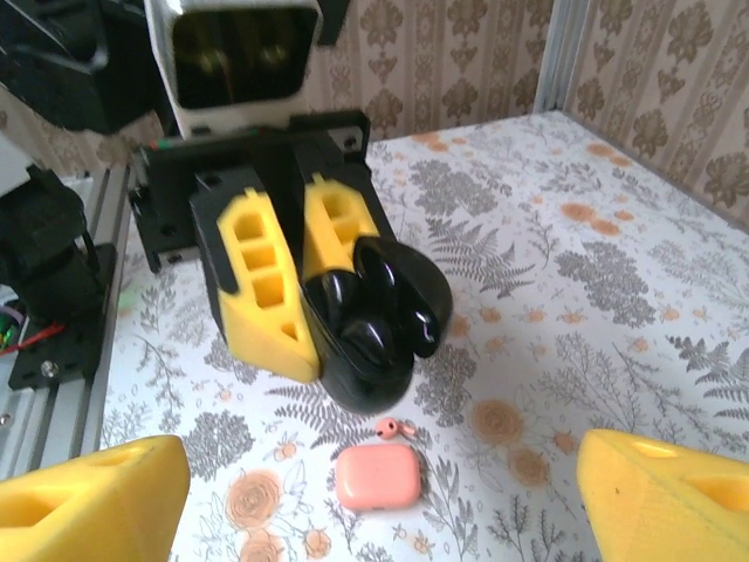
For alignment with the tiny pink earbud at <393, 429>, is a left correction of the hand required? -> No.
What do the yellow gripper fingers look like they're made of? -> They look like they're made of plastic.
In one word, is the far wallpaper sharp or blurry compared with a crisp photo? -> Blurry
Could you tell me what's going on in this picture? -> A robot arm with yellow fingers holds a glossy black object above a floral-patterned surface where a pink earbud and a rounded pink case are lying.
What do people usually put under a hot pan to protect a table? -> A trivet
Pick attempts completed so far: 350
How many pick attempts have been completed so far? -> 350 pick attempts have been completed so far.
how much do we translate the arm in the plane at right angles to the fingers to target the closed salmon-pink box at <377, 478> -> Move the gripper 0.0 cm left and 18.6 cm down.
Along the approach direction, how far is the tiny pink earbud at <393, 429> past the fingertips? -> Estimated 20.3 cm.
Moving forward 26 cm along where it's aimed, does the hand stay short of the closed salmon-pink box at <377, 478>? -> No.
